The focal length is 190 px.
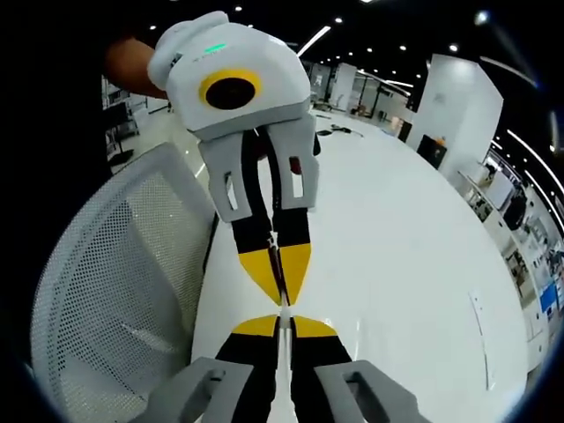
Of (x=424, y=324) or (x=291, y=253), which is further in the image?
(x=424, y=324)

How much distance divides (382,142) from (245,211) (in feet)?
4.020

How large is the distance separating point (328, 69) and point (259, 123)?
6082 mm

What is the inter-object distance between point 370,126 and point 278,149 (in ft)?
5.490

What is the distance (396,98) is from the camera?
149.62 inches

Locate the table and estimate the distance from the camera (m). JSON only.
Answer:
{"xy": [414, 264], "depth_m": 0.311}

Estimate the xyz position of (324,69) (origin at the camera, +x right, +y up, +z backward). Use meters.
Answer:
(1.227, 4.610, -3.895)

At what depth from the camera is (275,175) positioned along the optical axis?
127mm

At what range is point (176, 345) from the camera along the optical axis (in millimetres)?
167

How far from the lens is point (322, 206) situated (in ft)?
1.279

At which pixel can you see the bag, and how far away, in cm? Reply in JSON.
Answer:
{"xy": [278, 264], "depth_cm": 13.7}

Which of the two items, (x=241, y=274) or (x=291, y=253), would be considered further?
(x=241, y=274)

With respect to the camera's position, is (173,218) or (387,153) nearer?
(173,218)

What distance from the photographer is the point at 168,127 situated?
273.9cm

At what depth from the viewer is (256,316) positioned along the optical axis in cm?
21.3

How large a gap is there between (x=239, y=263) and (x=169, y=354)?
0.543 ft

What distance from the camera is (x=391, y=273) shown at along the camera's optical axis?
11.40 inches

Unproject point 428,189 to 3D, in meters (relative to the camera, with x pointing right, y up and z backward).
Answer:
(0.635, 0.159, -0.616)

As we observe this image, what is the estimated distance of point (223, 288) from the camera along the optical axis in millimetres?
233
